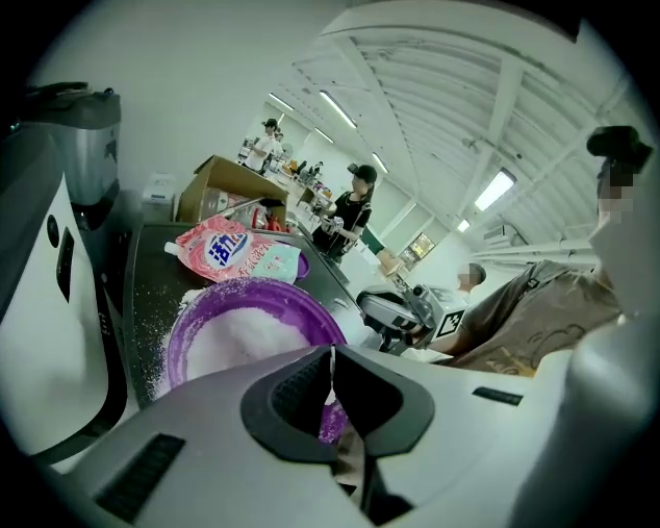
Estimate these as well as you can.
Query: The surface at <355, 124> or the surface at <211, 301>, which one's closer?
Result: the surface at <211, 301>
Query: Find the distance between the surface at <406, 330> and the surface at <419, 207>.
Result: 5.087 meters
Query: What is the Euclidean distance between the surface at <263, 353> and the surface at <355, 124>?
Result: 4.048 meters
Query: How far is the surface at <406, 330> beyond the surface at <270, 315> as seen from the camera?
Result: 0.037 meters
